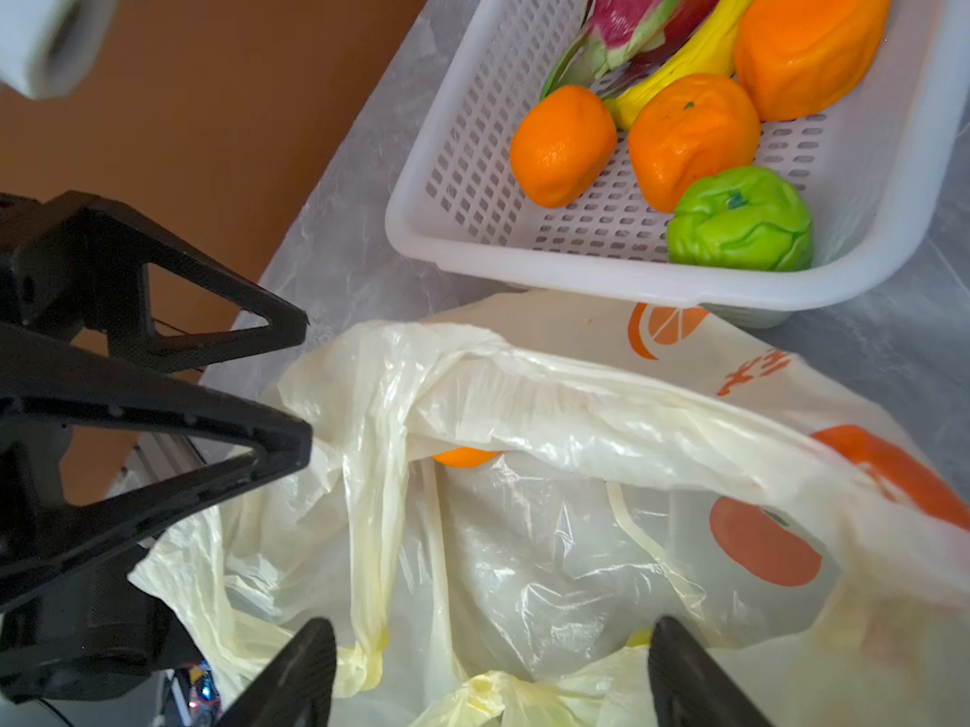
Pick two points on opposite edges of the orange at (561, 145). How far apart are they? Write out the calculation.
Real size ≈ 6.0 cm
Opposite edges: (529, 113), (595, 179)
Size in the image = √((595 − 529)² + (179 − 113)²) = 93 px
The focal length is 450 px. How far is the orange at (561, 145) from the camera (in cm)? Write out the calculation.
Depth = focal length × real size ÷ size in the image = 450 × 6.0 ÷ 93 = 29.0 cm
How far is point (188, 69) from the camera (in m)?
0.47
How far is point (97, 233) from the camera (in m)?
0.16
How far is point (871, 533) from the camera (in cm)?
8.7
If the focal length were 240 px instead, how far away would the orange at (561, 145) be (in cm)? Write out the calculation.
Depth = focal length × real size ÷ size in the image = 240 × 6.0 ÷ 93 = 15.5 cm
